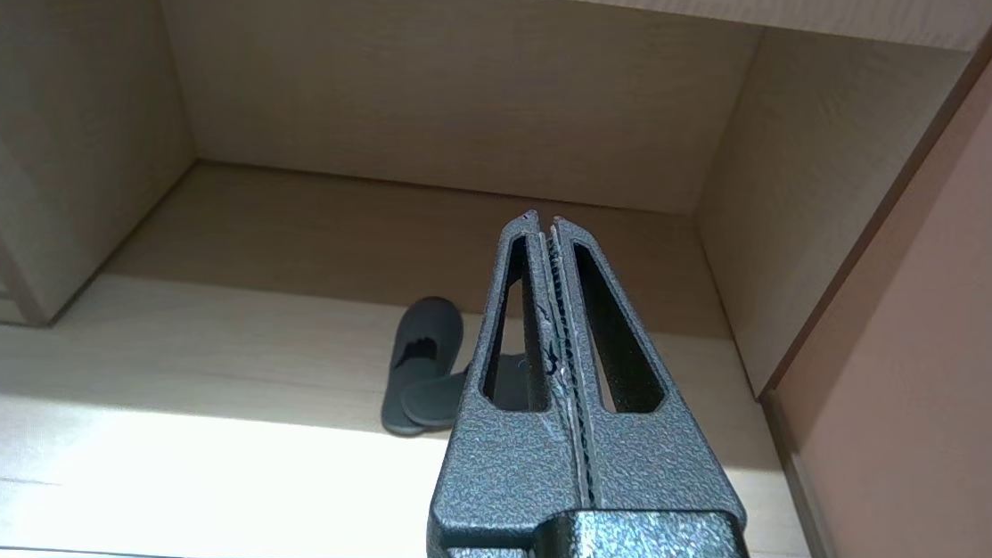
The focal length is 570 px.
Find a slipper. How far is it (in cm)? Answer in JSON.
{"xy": [427, 339], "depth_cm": 95.6}
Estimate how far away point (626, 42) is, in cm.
113.8
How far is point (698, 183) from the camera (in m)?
1.326
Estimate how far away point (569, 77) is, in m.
1.186
